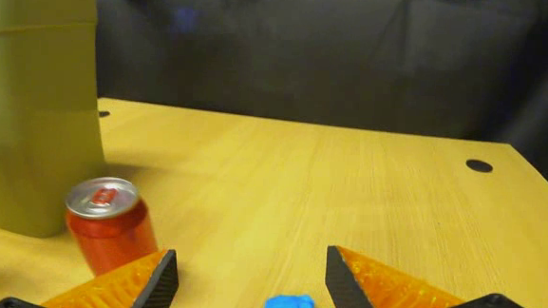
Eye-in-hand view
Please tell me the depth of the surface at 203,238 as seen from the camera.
Approximately 31.4 cm.
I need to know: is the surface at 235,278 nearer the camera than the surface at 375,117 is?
yep
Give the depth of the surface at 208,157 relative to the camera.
Depth: 51.4 cm.
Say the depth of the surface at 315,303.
23.5 cm.
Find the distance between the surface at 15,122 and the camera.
I'd estimate 20.8 cm.
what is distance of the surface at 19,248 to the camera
About 23.1 cm.
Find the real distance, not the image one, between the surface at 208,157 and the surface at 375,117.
It comes to 40.6 cm.
